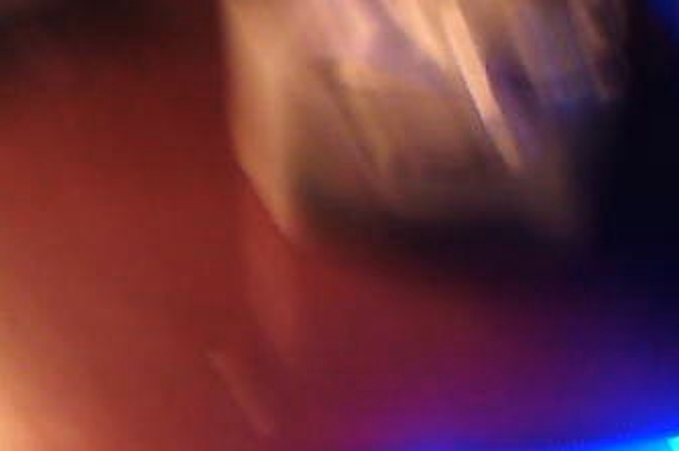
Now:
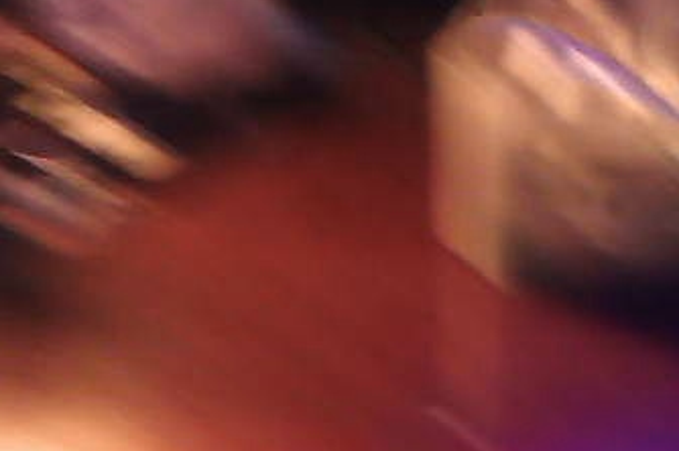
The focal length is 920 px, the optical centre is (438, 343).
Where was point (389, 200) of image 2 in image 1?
[179, 128]
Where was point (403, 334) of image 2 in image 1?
[192, 294]
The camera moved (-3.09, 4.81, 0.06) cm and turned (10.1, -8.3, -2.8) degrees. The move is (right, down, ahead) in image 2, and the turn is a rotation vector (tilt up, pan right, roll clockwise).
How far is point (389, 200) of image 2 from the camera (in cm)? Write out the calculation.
In image 1: (179, 128)
Lens distortion: small
Corrected for the turn = (179, 128) rotated by (-10.1, 8.3, 2.8) degrees = (329, 289)
Disparity in y = 289 − 200 = 89 px
Pixels from centre = 289 − 343 = -54 px
Depth = (focal length × move down − pixels from centre × move ahead) / disparity = (920 × 4.81 − (-54) × 0.06) / 89 = (4425.2 − (-3.24)) / 89 = 4428.44 / 89 = 49.8 cm
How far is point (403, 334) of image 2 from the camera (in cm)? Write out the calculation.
In image 1: (192, 294)
Lens distortion: small
Corrected for the turn = (192, 294) rotated by (-10.1, 8.3, 2.8) degrees = (328, 448)
Disparity in y = 448 − 334 = 114 px
Pixels from centre = 448 − 343 = 105 px
Depth = (focal length × move down − pixels from centre × move ahead) / disparity = (920 × 4.81 − 105 × 0.06) / 114 = (4425.2 − 6.3) / 114 = 4418.9 / 114 = 38.8 cm
